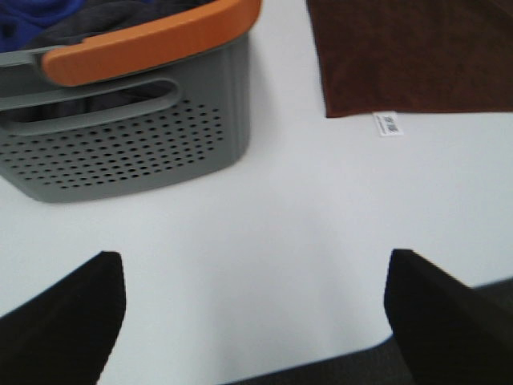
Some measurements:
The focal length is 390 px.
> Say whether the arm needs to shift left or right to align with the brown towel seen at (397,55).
To bring the tool in line with the brown towel seen at (397,55), nudge it right.
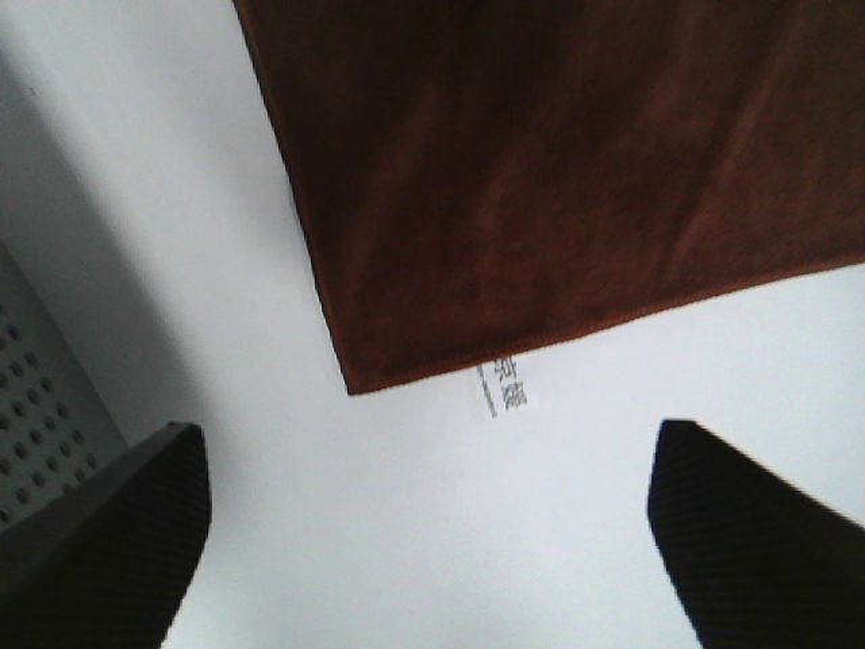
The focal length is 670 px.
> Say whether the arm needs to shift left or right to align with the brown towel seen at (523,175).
To bring the tool in line with the brown towel seen at (523,175), nudge it right.
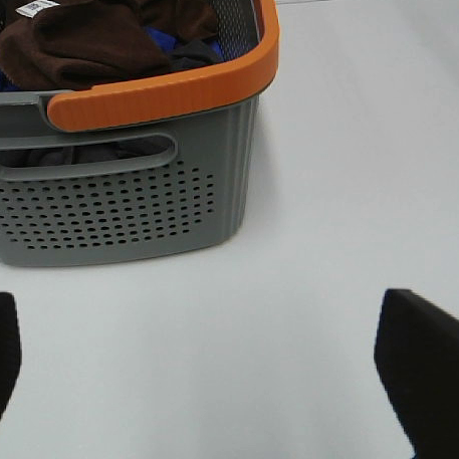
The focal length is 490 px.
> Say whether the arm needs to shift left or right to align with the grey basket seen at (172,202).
To bring the tool in line with the grey basket seen at (172,202), nudge it left.
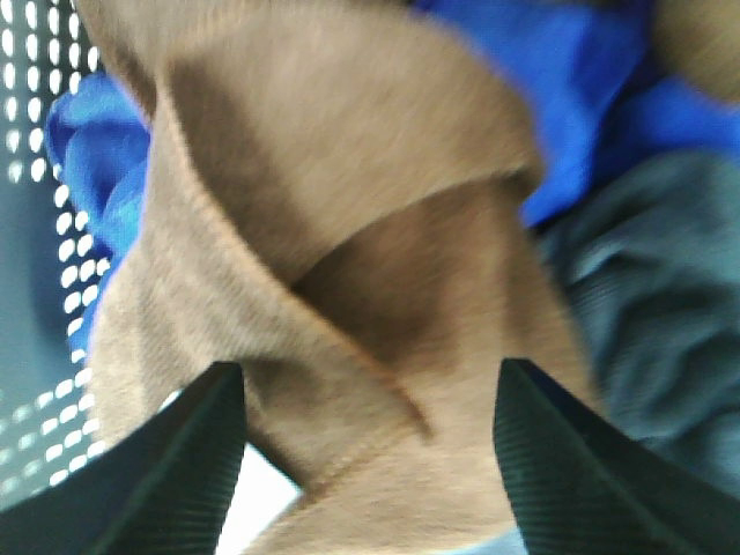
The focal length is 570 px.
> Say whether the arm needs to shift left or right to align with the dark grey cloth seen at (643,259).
To bring the tool in line with the dark grey cloth seen at (643,259), nudge it right.
